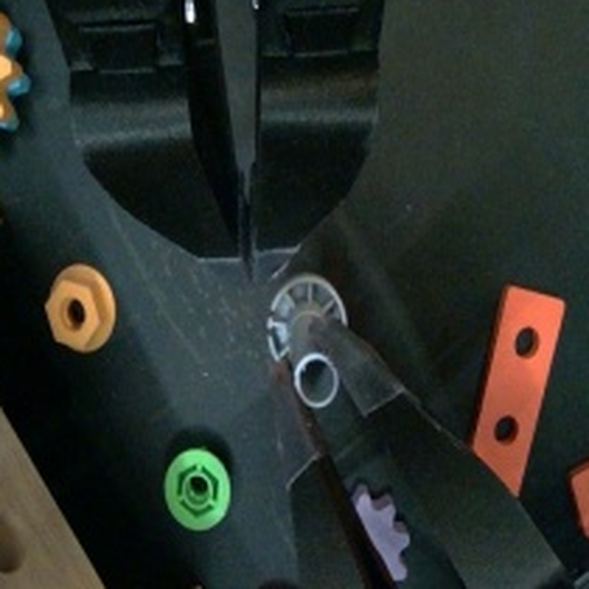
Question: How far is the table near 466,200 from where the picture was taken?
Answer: About 0.213 metres.

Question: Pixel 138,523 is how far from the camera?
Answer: Depth: 0.229 metres.

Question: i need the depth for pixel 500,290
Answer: 0.219 metres from the camera.

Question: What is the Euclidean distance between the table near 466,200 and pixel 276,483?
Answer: About 0.142 metres.

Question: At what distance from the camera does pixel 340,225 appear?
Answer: Roughly 0.212 metres from the viewpoint.

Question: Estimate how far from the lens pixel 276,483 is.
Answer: I'd say 0.229 metres.

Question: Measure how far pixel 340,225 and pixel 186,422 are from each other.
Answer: roughly 0.107 metres

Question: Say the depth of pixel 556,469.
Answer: Maybe 0.234 metres.

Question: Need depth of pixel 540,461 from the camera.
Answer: The camera is 0.233 metres from pixel 540,461.

